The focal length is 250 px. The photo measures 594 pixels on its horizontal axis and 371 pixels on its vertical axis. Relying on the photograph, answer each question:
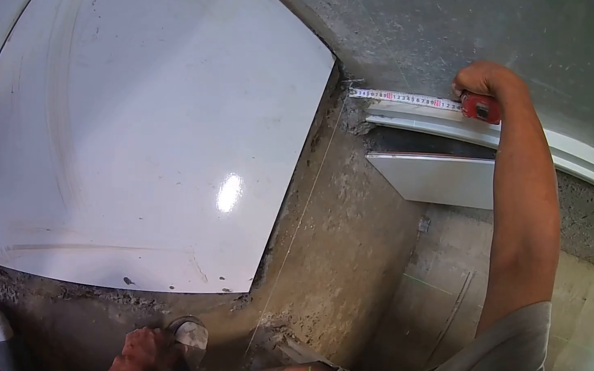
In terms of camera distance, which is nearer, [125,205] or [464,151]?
[125,205]

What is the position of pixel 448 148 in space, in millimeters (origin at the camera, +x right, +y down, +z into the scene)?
(453, -117, 647)

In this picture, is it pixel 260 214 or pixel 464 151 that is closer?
pixel 260 214

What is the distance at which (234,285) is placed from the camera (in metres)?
0.411

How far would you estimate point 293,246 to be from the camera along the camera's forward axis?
1.931ft

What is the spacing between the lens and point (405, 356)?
1.291 metres

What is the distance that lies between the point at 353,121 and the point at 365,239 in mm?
468

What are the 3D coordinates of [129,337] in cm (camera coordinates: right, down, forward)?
(-28.0, 25.1, 29.2)

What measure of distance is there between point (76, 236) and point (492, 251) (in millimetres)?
467

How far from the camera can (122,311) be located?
0.301 metres

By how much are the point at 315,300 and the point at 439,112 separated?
0.639m

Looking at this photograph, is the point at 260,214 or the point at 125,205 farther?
the point at 260,214

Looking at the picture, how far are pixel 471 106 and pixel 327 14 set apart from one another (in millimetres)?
273

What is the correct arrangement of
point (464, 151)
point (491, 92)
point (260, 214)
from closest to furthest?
point (491, 92) → point (260, 214) → point (464, 151)

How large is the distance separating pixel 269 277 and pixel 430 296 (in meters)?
1.318

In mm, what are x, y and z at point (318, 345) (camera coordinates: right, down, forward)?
(95, 648, 868)

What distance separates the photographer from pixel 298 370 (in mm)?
264

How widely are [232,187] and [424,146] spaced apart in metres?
0.607

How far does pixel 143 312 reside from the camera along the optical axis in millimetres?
331

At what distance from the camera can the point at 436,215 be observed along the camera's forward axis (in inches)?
58.26

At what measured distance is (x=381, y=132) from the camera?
0.763 meters

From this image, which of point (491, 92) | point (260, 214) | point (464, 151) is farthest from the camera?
point (464, 151)

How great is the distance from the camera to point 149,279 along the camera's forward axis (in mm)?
290
